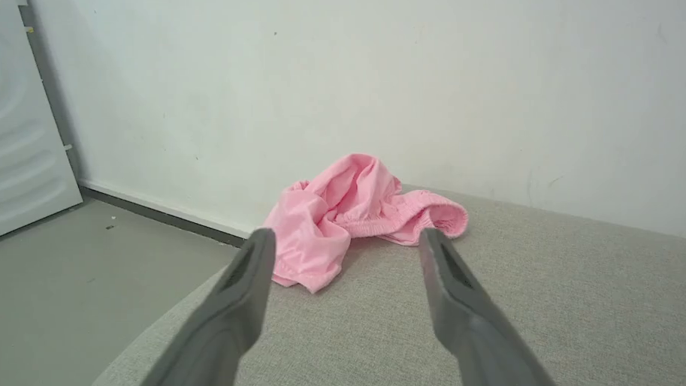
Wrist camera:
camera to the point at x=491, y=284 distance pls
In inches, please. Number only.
13.0
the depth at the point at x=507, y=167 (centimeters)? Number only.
63.3
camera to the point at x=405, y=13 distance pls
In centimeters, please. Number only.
61.3
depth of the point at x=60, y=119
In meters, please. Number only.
1.312
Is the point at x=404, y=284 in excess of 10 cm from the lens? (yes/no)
yes
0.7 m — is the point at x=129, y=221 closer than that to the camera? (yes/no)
no
